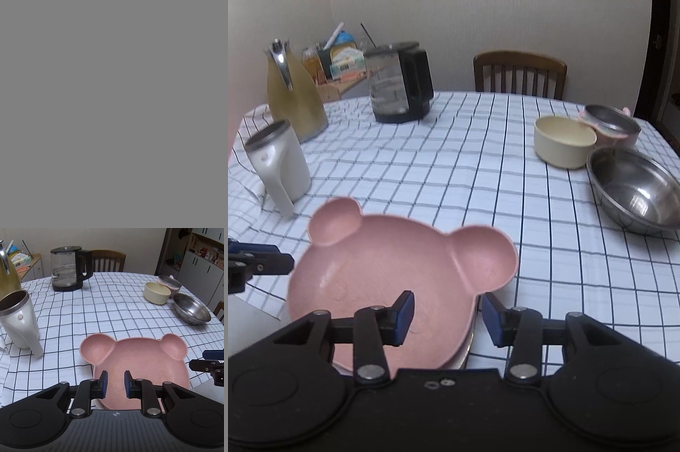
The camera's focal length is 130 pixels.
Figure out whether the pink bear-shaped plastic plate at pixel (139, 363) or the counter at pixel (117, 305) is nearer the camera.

the pink bear-shaped plastic plate

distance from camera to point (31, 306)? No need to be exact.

about 241 mm

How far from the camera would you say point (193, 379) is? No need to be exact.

about 283 mm

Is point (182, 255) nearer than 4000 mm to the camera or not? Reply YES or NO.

YES

